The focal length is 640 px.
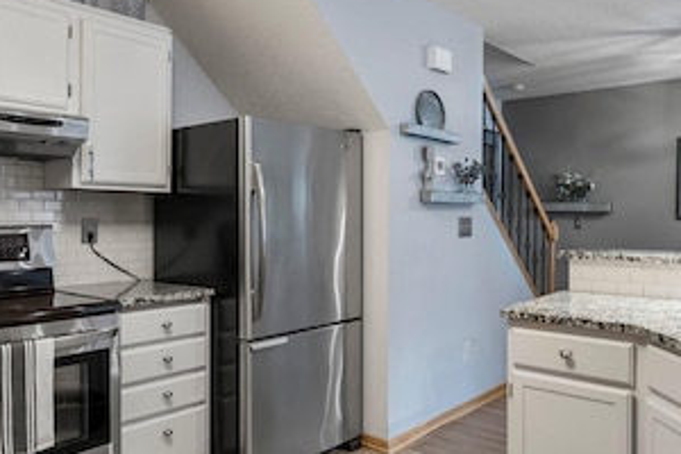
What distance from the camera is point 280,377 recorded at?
122 inches

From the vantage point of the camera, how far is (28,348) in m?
2.35

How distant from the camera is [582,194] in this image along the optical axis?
6096 mm

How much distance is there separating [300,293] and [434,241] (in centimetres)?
102

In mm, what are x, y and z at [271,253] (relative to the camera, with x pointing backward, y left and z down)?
(-3036, 314, 124)

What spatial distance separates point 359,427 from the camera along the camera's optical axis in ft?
11.6

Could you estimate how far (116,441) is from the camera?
2.66m

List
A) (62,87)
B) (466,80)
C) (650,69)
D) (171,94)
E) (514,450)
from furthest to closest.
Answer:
(650,69), (466,80), (171,94), (62,87), (514,450)

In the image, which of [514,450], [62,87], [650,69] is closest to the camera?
[514,450]

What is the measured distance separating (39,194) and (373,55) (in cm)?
176

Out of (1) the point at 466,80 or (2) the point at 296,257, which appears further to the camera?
(1) the point at 466,80

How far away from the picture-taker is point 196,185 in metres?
3.21

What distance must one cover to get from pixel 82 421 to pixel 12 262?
0.84 metres

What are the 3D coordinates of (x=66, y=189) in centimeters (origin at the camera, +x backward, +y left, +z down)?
(-315, 128, -18)

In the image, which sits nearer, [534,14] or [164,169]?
[164,169]

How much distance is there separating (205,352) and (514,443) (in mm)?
1492

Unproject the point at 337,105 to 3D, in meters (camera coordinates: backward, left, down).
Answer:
(-3.51, 0.01, -0.66)

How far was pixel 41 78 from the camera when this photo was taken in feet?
9.13

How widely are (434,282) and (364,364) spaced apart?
66 centimetres

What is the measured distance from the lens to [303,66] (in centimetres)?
339

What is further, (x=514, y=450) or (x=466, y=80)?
(x=466, y=80)

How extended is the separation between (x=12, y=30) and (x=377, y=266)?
200cm

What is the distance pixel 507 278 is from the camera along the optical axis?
456 centimetres
